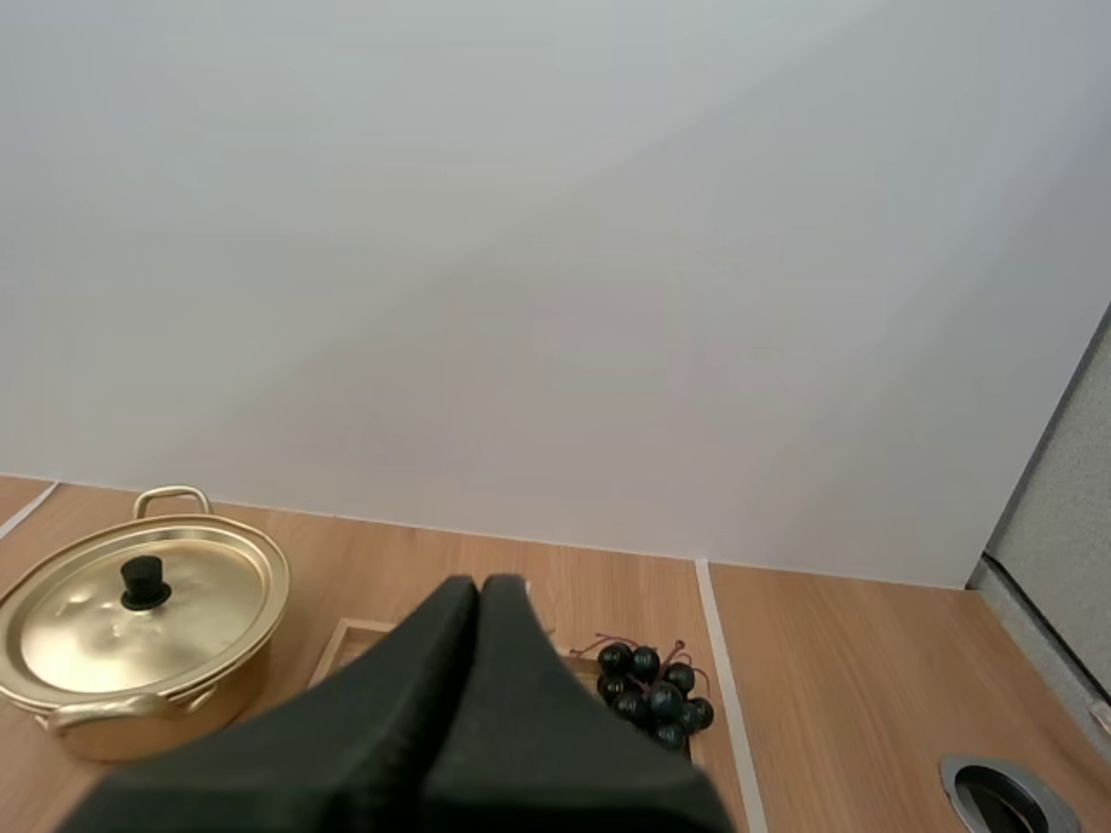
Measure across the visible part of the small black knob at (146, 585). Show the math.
Physical size ≈ 3.3 cm
Opposite edges: (146, 556), (146, 609)
Size in the image = 609 − 556 = 53 px
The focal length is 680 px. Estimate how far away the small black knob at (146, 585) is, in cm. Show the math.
Distance = focal length × physical size ÷ size in the image = 680 × 3.3 ÷ 53 = 42.3 cm
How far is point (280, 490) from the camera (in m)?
0.628
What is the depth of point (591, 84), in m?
0.453
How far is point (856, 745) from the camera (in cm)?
47.4
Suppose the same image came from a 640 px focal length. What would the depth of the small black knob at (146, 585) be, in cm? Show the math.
Distance = focal length × physical size ÷ size in the image = 640 × 3.3 ÷ 53 = 39.8 cm
